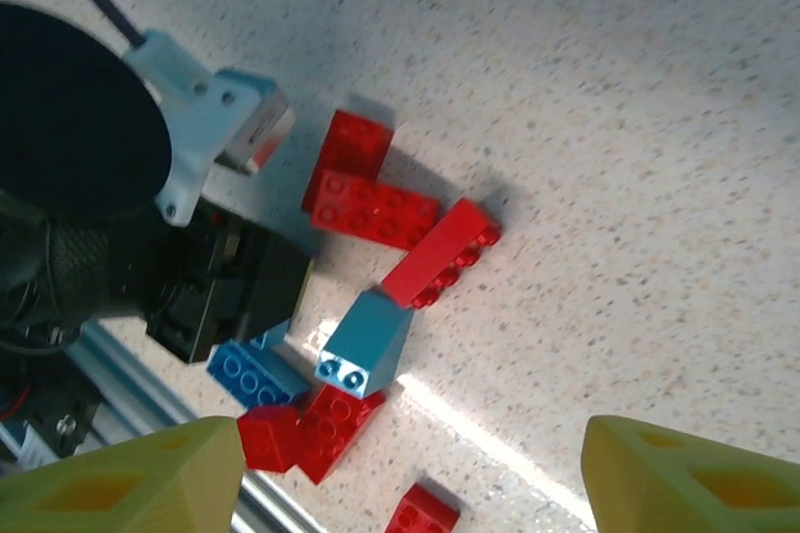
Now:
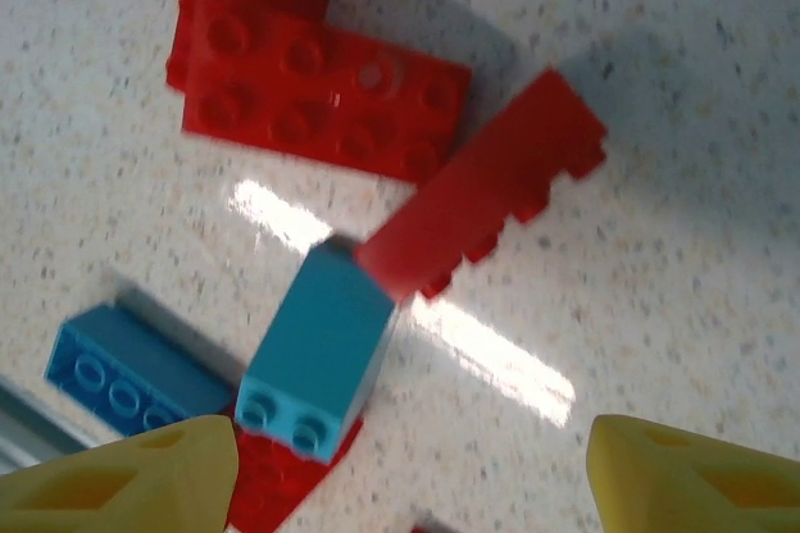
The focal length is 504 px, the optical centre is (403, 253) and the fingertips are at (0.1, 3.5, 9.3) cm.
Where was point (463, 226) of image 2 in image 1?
[431, 266]
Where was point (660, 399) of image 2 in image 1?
[552, 378]
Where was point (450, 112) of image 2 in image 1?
[428, 218]
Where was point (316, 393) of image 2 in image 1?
[358, 359]
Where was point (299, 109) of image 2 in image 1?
[359, 214]
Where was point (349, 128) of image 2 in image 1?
[381, 223]
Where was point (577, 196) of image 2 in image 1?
[496, 261]
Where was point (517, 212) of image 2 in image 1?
[458, 260]
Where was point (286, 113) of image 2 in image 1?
[354, 216]
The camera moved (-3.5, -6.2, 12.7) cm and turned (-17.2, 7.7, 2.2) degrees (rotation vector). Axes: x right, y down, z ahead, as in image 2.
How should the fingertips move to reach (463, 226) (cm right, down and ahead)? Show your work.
Match in image 1: (431, 266)
Lens distortion: small
Corrected for the turn = (431, 266) rotated by (17.2, -7.7, -2.2) degrees = (360, 111)
Disparity in y = 111 − 226 = -115 px
Pixels from centre = 111 − 253 = -142 px
Depth = (focal length × move down − pixels from centre × move ahead) ÷ disparity = (504 × (-6.2) − (-142) × 12.7) ÷ (-115) = (-3124.8 − (-1803.4)) ÷ (-115) = -1321.4 ÷ (-115) = 11.5 cm
Right of the camera = (x − centre x) × depth ÷ focal length = (463 − 403) × 11.5 ÷ 504 = 1.4 cm
Down from the camera = (y − centre y) × depth ÷ focal length = (226 − 253) × 11.5 ÷ 504 = -0.6 cm
Offset = (right, down, depth) − fingertips = (1.4, -0.6, 11.5) − (0.1, 3.5, 9.3) = (1.3, -4.1, 2.2) cm
Would closing now pinch that exact spot? no
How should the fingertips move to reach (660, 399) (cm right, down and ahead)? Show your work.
Match in image 1: (552, 378)
Lens distortion: small
Corrected for the turn = (552, 378) rotated by (17.2, -7.7, -2.2) degrees = (479, 218)
Disparity in x = 479 − 660 = -181 px
Pixels from centre = 479 − 403 = 76 px
Depth = (focal length × move right − pixels from centre × move ahead) ÷ disparity = (504 × (-3.5) − 76 × 12.7) ÷ (-181) = (-1764 − 965.2) ÷ (-181) = -2729.2 ÷ (-181) = 15.1 cm
Right of the camera ≈ 7.9 cm
Down from the camera ≈ 4.4 cm
Offset = (right, down, depth) − fingertips = (7.9, 4.4, 15.1) − (0.1, 3.5, 9.3) = (7.8, 0.9, 5.8) cm
Would closing now pinch that exact spot? no
